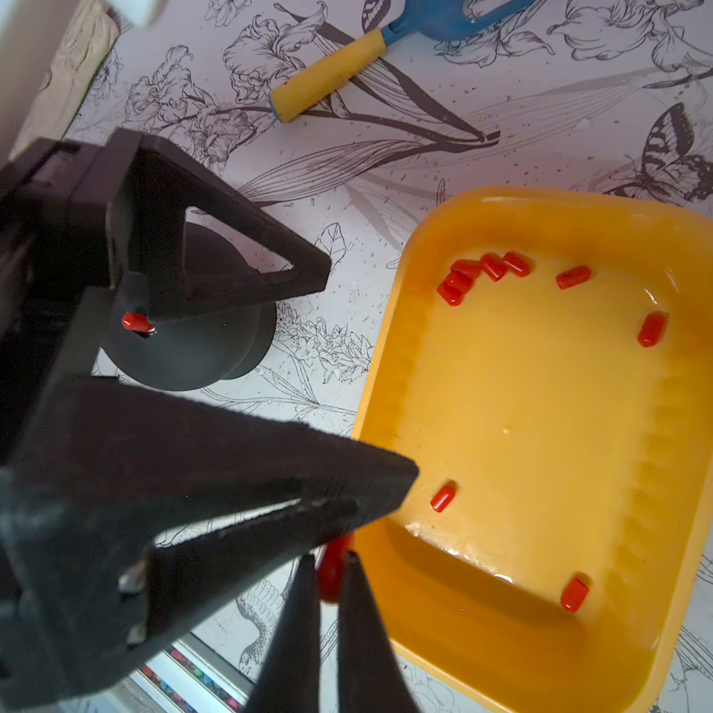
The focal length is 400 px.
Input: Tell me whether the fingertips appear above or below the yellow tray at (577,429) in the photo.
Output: below
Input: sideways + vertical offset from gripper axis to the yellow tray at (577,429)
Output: right: 155 millimetres; down: 66 millimetres
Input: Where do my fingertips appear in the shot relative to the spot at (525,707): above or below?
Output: above
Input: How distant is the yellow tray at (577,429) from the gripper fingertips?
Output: 221 millimetres
